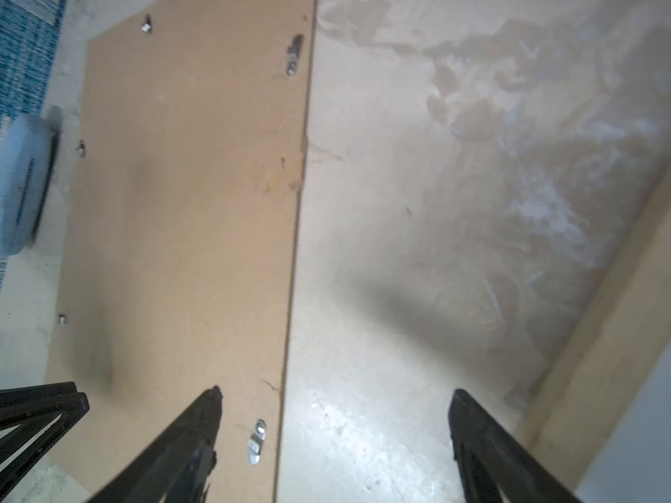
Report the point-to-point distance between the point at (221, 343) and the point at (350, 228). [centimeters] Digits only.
11.1
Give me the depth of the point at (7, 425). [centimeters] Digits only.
17.5
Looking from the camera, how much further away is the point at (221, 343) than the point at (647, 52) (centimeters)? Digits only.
8.5
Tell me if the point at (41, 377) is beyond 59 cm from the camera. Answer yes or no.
No.
